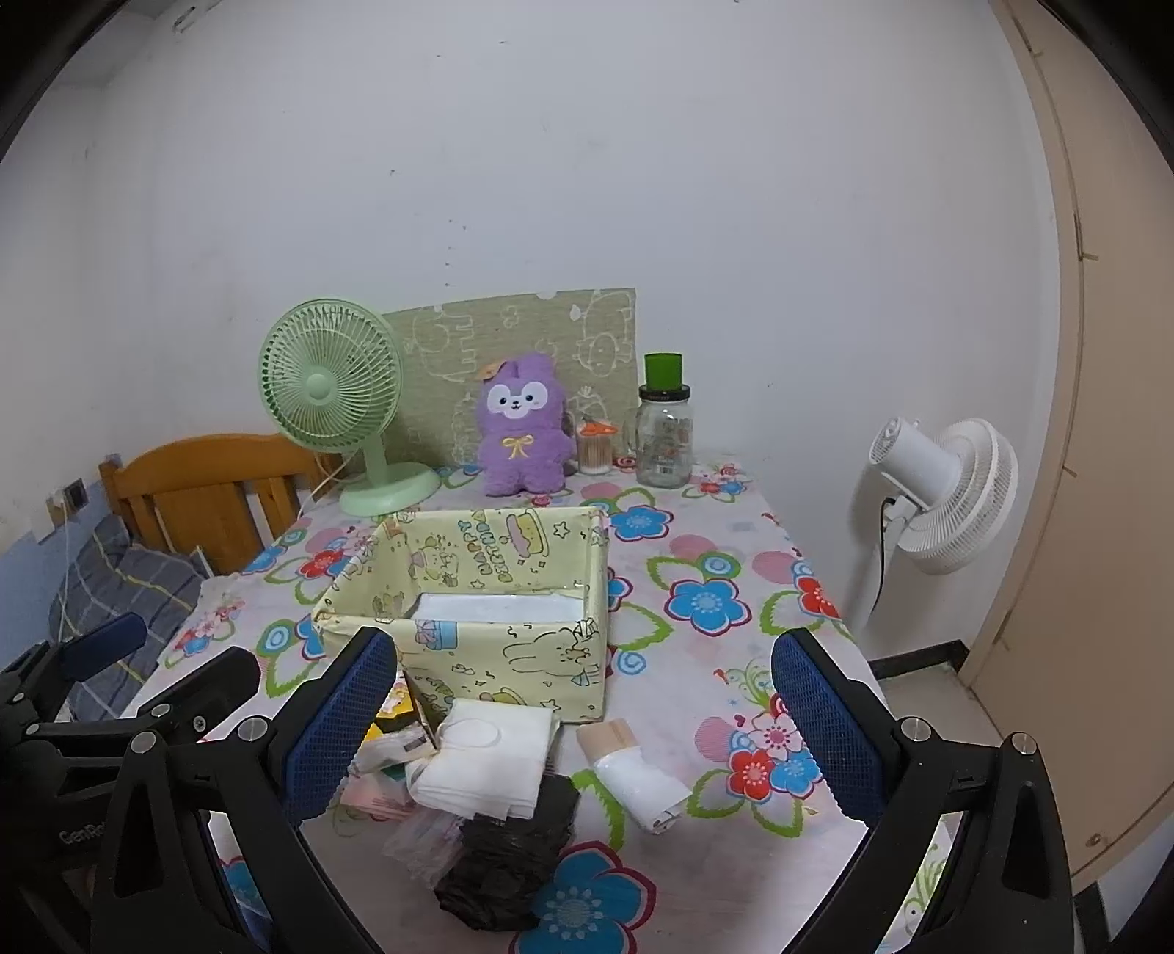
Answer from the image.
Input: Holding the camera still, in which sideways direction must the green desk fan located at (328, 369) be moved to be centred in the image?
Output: right
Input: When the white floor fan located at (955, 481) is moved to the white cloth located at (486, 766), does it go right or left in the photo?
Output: left
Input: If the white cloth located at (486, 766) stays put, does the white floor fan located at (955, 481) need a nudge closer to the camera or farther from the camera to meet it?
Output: closer
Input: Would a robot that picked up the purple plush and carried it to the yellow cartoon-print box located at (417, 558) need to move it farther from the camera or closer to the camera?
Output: closer
